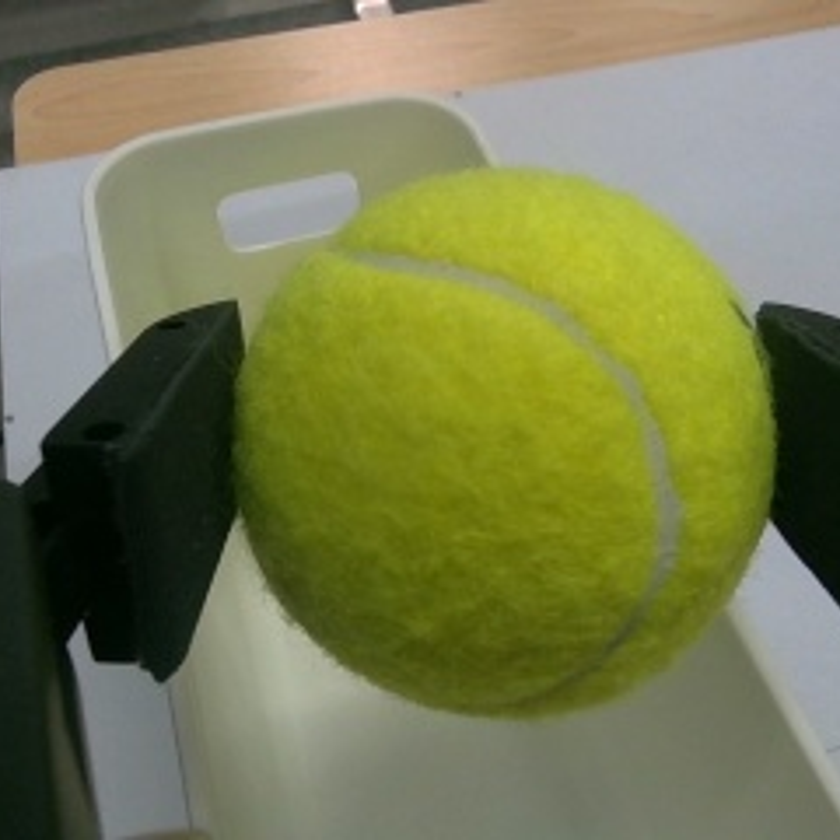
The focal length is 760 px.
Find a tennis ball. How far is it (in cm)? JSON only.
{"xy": [505, 411], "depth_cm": 7.8}
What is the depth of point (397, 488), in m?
0.08
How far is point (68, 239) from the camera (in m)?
0.29
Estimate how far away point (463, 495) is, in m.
0.08
